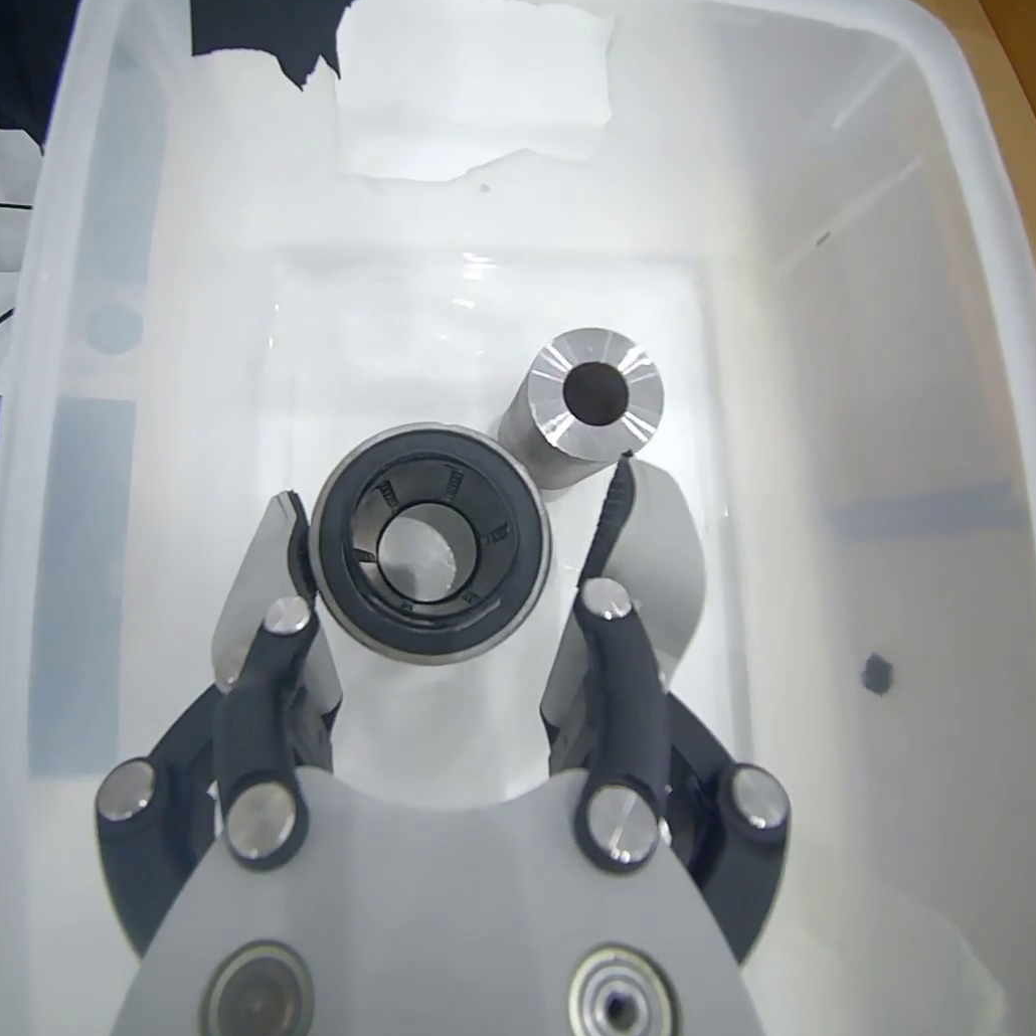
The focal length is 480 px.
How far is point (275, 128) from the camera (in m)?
0.13
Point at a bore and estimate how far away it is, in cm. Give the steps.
Position in the image: (585, 407)
Endpoints: (562, 394), (629, 394)
Size in the image = 629 - 562 = 67 px
Real size ≈ 1.8 cm
Distance from the camera = focal length · real size / size in the image = 480 · 1.8 / 67 = 12.9 cm
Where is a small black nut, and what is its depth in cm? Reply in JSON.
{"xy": [876, 672], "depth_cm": 11.7}
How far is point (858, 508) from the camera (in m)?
0.12
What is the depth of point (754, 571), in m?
0.17
